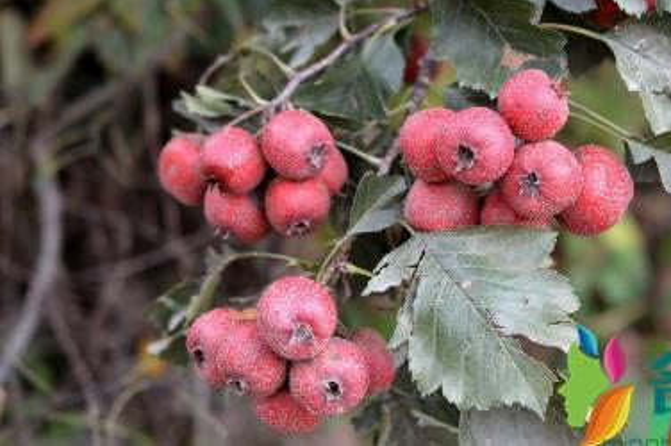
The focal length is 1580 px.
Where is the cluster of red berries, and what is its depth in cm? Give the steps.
Position in the image: (511, 165)
Opposite edges: (402, 152), (632, 181)
Size in pixels = sqrt((632 - 402)^2 + (181 - 152)^2) = 232 px
Physical size: about 5.9 cm
Distance from the camera = focal length * physical size / size in pixels = 1580 * 5.9 / 232 = 40.2 cm
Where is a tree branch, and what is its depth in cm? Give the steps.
Position in the image: (325, 65)
Opposite edges: (227, 125), (422, 8)
Size in pixels = sqrt((422 - 227)^2 + (125 - 8)^2) = 227 px
Physical size: about 6.5 cm
Distance from the camera = focal length * physical size / size in pixels = 1580 * 6.5 / 227 = 45.2 cm
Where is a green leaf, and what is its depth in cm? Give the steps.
Position in the image: (482, 313)
Opposite edges: (438, 232), (539, 412)
Size in pixels = sqrt((539 - 438)^2 + (412 - 232)^2) = 206 px
Physical size: about 5.3 cm
Distance from the camera = focal length * physical size / size in pixels = 1580 * 5.3 / 206 = 40.7 cm
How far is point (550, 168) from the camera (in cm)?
39.2
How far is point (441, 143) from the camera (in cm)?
39.6
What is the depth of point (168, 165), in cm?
44.9
